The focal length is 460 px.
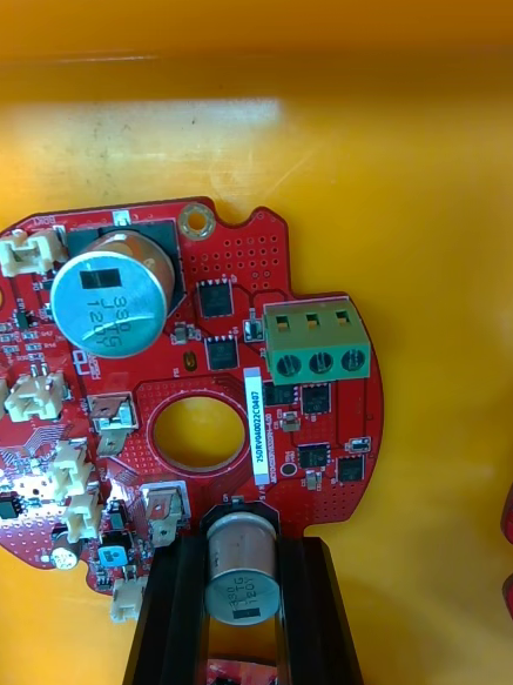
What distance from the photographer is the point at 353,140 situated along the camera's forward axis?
0.245ft

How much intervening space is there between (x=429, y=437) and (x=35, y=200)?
0.090 m

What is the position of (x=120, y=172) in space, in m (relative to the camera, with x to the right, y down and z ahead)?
(-0.024, -0.030, 0.079)

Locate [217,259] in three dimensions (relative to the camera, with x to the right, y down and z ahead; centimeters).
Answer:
(-0.7, -1.5, 8.1)

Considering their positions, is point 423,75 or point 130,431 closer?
point 423,75

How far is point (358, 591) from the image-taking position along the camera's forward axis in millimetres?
118

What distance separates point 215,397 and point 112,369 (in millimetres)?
21

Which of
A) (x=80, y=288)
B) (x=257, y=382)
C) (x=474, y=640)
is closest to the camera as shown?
(x=80, y=288)

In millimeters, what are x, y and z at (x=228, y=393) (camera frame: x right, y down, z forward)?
(-6, 10, 91)

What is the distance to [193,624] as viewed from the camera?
3.08 inches

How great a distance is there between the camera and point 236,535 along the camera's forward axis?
0.095 meters

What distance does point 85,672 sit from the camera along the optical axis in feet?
0.467

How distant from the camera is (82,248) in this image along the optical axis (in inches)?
3.07

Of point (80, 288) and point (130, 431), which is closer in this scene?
point (80, 288)

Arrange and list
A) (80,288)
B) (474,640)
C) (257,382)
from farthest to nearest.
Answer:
1. (474,640)
2. (257,382)
3. (80,288)

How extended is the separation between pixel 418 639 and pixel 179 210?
124 mm

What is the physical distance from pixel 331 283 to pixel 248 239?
0.057 ft

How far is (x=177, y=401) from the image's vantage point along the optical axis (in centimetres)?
9.2

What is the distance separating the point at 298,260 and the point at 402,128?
0.027 metres

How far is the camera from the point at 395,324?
0.087 m

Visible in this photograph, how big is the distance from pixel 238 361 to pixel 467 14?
0.216ft

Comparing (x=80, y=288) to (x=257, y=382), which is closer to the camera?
(x=80, y=288)

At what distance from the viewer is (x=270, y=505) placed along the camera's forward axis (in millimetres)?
102
